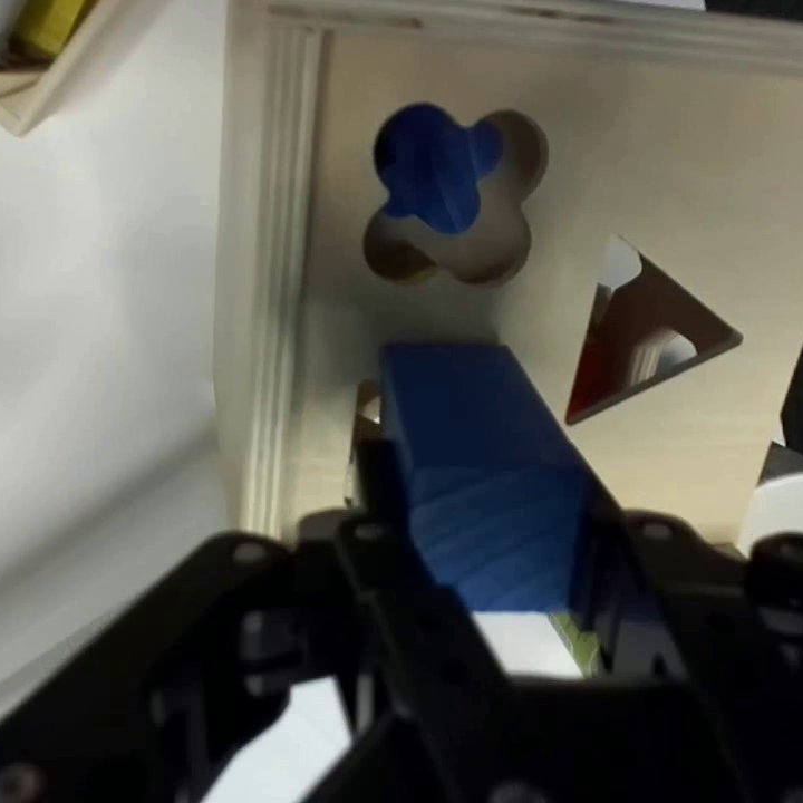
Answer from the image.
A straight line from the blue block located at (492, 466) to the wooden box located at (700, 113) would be 10.2 cm long.
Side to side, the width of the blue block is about 3.3 cm.
